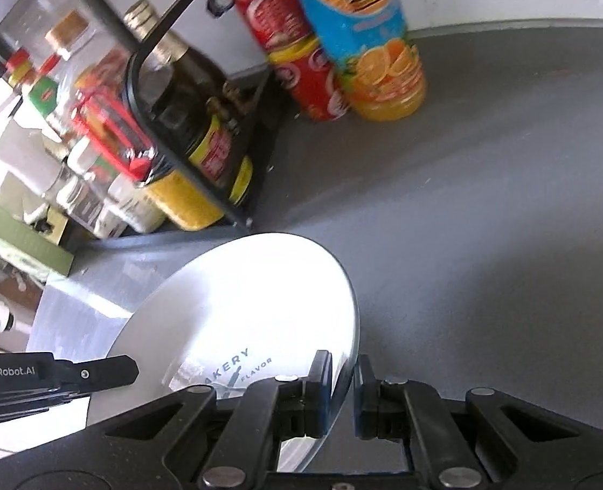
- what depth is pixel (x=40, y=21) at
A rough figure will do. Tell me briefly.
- 39 cm.
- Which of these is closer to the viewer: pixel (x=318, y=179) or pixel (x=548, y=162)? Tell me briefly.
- Pixel (x=548, y=162), I think.
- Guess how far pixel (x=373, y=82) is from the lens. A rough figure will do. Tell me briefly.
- Maybe 34 cm.
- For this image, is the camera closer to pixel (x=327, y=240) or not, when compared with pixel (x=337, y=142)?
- Yes.
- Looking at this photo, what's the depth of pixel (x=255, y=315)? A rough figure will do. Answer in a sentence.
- The camera is 20 cm from pixel (x=255, y=315).
